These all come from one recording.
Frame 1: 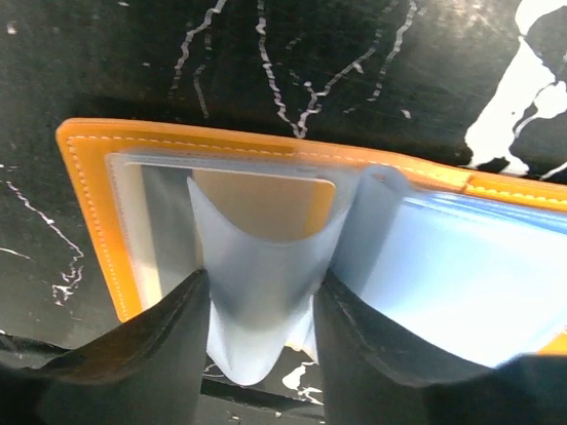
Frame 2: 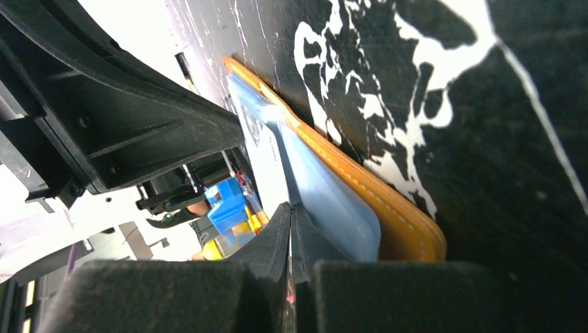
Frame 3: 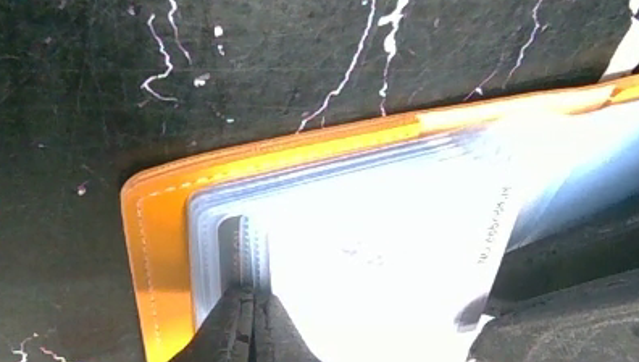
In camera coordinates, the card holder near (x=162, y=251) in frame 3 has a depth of 5.2 inches.
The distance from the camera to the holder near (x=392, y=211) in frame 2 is 2.8 inches.
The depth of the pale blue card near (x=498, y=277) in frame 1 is 5.0 inches.
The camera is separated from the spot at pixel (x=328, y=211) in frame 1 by 4.9 inches.
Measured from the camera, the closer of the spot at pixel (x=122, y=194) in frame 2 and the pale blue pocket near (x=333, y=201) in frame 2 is the pale blue pocket near (x=333, y=201) in frame 2.
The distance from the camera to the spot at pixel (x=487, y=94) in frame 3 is 5.6 inches.
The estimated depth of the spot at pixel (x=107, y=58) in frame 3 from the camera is 3.9 inches.
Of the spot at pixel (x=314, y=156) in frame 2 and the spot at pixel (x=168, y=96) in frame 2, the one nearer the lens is the spot at pixel (x=314, y=156) in frame 2.
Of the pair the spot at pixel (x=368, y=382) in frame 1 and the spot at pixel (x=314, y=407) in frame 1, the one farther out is the spot at pixel (x=314, y=407) in frame 1.
